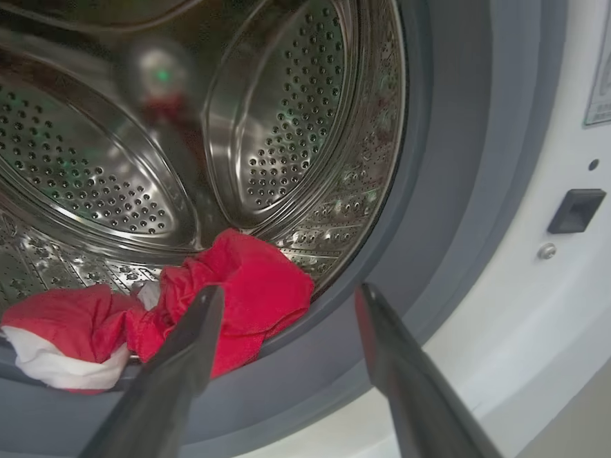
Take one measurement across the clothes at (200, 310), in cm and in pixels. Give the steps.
Actual size ≈ 18.2 cm
Endpoints: (21, 370), (309, 274)
Size in pixels = √((309 - 21)² + (370 - 274)²) = 304 px
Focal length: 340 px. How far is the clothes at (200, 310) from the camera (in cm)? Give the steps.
Depth = focal length × actual size / size in pixels = 340 × 18.2 / 304 = 20.4 cm
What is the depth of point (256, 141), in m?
0.45
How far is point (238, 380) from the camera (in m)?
0.23
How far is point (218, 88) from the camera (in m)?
0.40
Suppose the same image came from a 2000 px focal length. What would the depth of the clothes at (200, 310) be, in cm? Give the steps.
Depth = focal length × actual size / size in pixels = 2000 × 18.2 / 304 = 119.7 cm
